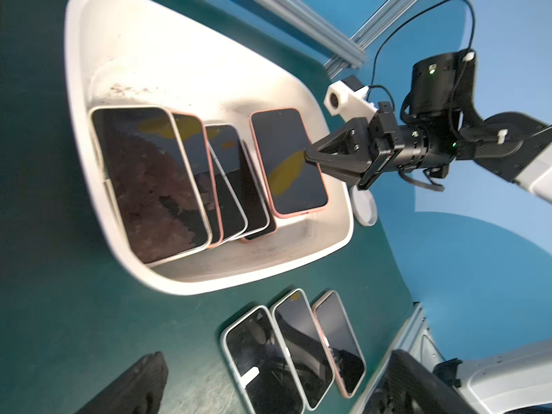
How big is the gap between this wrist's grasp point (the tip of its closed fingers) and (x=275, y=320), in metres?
0.230

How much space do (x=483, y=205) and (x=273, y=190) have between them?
22.12 inches

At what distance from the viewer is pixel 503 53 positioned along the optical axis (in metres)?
0.500

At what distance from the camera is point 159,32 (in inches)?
10.19

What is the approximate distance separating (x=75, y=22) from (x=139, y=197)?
0.128 meters

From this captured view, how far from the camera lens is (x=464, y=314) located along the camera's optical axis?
1.949ft

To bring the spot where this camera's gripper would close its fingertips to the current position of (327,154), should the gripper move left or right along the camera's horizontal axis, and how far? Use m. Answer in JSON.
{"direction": "right", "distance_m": 0.063}

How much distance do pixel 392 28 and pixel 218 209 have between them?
68.9cm

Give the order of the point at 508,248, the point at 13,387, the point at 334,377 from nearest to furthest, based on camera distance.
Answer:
the point at 13,387 < the point at 334,377 < the point at 508,248

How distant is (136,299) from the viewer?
0.717ft

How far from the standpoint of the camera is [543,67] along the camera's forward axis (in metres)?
0.466

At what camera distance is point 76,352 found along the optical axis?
18.2 cm

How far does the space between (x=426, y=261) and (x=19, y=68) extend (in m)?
0.814

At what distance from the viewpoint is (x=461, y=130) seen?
0.285 metres

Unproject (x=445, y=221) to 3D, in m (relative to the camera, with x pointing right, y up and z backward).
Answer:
(0.442, -0.037, -0.599)

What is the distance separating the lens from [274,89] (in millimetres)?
381

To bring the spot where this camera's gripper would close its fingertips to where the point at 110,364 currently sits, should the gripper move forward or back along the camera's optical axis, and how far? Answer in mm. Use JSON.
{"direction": "forward", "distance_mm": 100}

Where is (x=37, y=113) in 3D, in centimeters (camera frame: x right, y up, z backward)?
(-21.6, 7.9, -21.8)

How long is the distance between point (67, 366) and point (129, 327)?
46 mm

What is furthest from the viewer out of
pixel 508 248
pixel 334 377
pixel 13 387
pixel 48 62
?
pixel 508 248

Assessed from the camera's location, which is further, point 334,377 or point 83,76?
point 334,377

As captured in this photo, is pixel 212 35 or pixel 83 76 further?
pixel 212 35

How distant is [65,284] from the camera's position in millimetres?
192

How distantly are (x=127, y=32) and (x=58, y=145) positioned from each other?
12.2 cm

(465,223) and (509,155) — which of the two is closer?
(509,155)

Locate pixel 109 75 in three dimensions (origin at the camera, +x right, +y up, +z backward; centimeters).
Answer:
(-17.1, 12.6, -25.0)

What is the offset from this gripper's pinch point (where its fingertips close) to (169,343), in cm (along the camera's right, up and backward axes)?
(-10.7, -7.1, -13.2)
